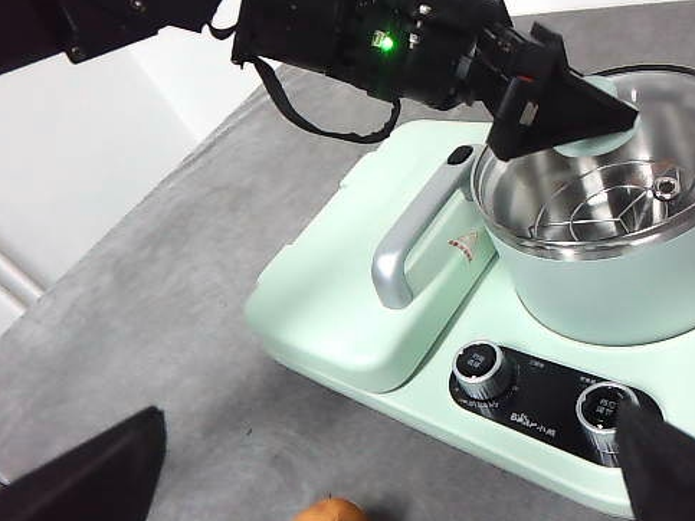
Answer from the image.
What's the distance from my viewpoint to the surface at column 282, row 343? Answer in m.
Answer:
0.487
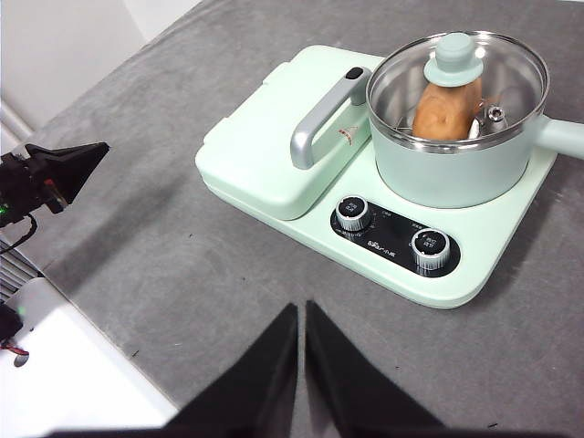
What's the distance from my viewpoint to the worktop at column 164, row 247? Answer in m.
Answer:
0.542
